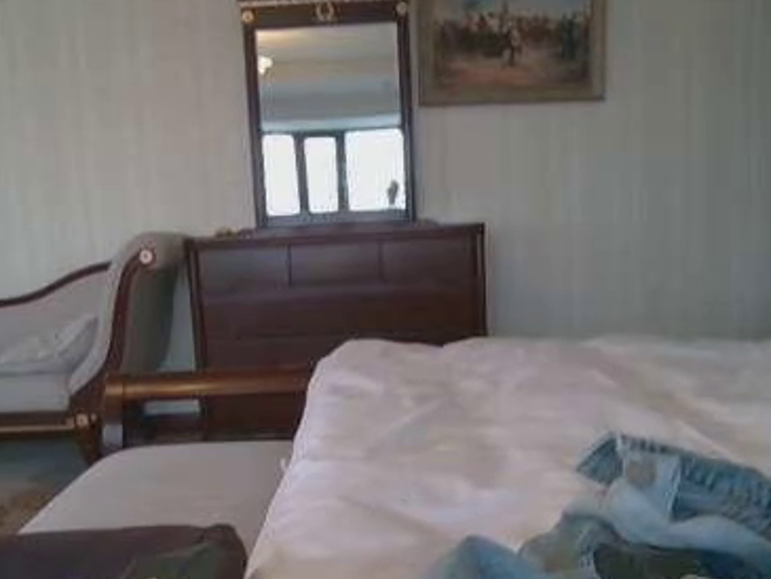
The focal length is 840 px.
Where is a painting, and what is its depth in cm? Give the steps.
Location: (512, 24)
Edge pixels: (421, 31), (603, 26)
Size in pixels = sqrt((603 - 421)**2 + (31 - 26)**2) = 182 px
Physical size ~ 77.8 cm
Depth = focal length * physical size / size in pixels = 840 * 77.8 / 182 = 359.1 cm
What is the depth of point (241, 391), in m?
1.800
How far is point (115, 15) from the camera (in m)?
3.507
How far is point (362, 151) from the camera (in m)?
3.596
